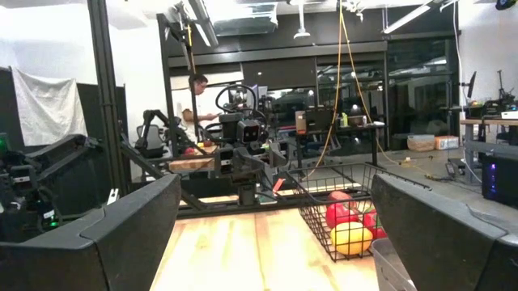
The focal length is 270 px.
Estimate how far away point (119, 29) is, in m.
3.643
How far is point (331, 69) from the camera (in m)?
4.677
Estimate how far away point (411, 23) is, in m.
4.652
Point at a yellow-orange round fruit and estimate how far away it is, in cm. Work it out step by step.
Location: (351, 235)
Edge pixels: (331, 241), (372, 235)
Size in pixels = √((372 − 331)² + (241 − 235)²) = 41 px
Actual size ≈ 7.6 cm
Depth = focal length × actual size / size in pixels = 270 × 7.6 / 41 = 50.0 cm
